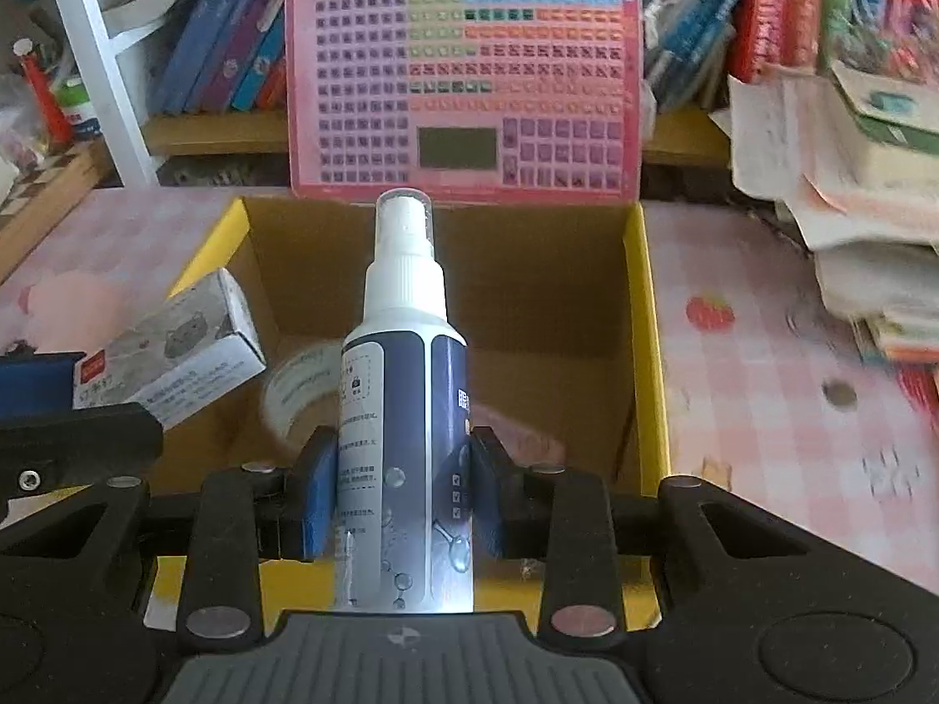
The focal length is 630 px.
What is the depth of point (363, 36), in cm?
52.5
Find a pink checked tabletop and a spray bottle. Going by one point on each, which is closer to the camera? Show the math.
Pink checked tabletop: at (754, 373), depth ≈ 36.6 cm
Spray bottle: at (404, 398), depth ≈ 13.3 cm
Compare the depths: 13.3 < 36.6
Answer: spray bottle
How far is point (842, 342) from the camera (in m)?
0.369
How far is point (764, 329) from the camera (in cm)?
39.3
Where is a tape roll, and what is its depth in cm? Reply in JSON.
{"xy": [296, 385], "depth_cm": 37.6}
